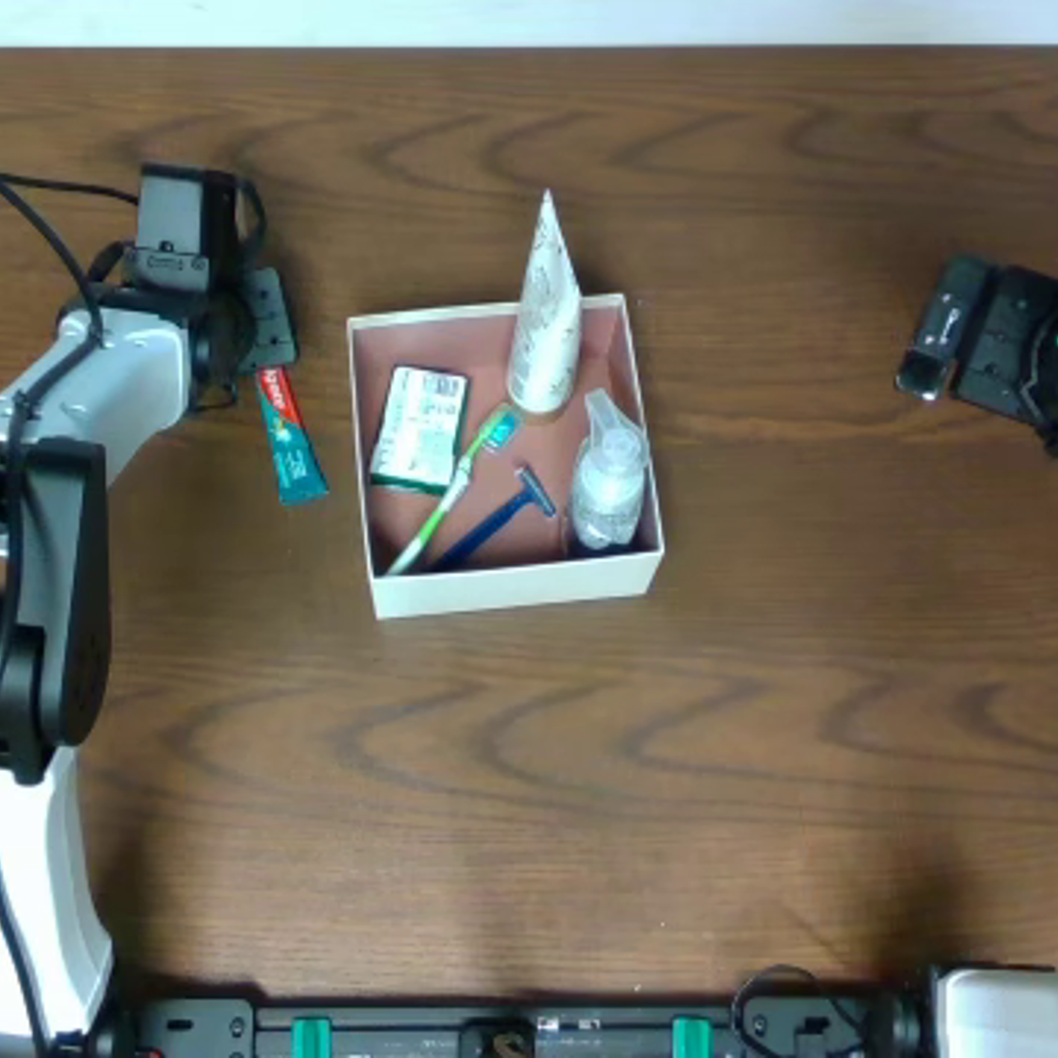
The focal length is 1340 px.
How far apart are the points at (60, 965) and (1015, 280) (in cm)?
55.6
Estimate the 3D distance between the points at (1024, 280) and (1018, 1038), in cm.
34.2
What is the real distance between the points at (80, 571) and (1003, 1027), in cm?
46.4
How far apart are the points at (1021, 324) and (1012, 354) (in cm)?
1.4
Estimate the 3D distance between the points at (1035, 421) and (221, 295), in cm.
48.0
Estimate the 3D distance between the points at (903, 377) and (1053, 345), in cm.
7.6
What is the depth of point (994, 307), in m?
0.615
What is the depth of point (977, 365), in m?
0.616
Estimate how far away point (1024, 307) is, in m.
0.614
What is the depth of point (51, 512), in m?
0.526
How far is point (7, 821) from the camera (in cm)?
57.6
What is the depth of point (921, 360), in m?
0.644
